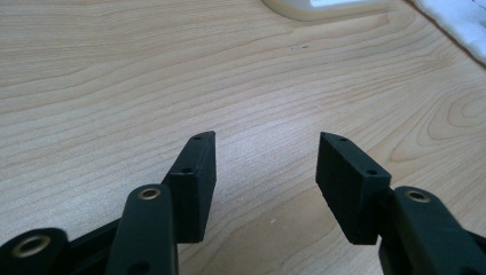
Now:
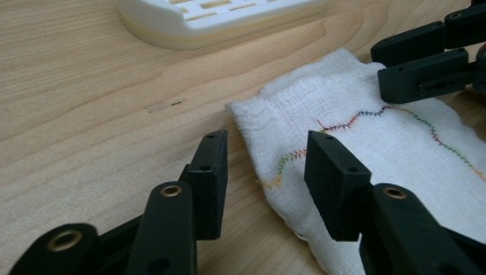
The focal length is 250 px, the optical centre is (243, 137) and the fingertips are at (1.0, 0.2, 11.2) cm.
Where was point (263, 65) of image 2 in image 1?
[351, 35]
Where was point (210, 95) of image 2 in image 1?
[323, 46]
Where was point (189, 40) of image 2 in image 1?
[308, 14]
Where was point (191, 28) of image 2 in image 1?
[312, 4]
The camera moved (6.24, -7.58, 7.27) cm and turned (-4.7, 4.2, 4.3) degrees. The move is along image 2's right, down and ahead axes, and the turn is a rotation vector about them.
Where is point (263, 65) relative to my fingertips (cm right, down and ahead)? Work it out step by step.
Same point in image 1: (351, 35)
Lens distortion: small
Corrected for the turn = (351, 35) rotated by (4.7, -4.2, -4.3) degrees = (325, 6)
Parallax in x = 325 - 263 = 62 px
Pixels from centre = 325 - 243 = 82 px
Depth = (focal length * move right - pixels from centre * move ahead) / parallax = (250 * 6.24 - 82 * 7.27) / 62 = (1560 - 596.14) / 62 = 963.86 / 62 = 15.5 cm
Right of the camera = (x - centre x) * depth / focal length = (263 - 243) * 15.5 / 250 = 1.2 cm
Down from the camera = (y - centre y) * depth / focal length = (65 - 137) * 15.5 / 250 = -4.5 cm
Offset = (right, down, depth) - fingertips = (1.2, -4.5, 15.5) - (1.0, 0.2, 11.2) = (0.2, -4.7, 4.3) cm
Between the fingers? no
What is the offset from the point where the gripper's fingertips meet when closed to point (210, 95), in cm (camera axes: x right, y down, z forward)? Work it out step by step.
Same point in image 1: (323, 46)
Lens distortion: small
Corrected for the turn = (323, 46) rotated by (4.7, -4.2, -4.3) degrees = (298, 19)
Parallax in x = 298 - 210 = 88 px
Pixels from centre = 298 - 243 = 55 px
Depth = (focal length * move right - pixels from centre * move ahead) / parallax = (250 * 6.24 - 55 * 7.27) / 88 = (1560 - 399.85) / 88 = 1160.15 / 88 = 13.2 cm
Right of the camera = (x - centre x) * depth / focal length = (210 - 243) * 13.2 / 250 = -1.7 cm
Down from the camera = (y - centre y) * depth / focal length = (95 - 137) * 13.2 / 250 = -2.2 cm
Offset = (right, down, depth) - fingertips = (-1.7, -2.2, 13.2) - (1.0, 0.2, 11.2) = (-2.7, -2.4, 2.0) cm
Between the fingers? no
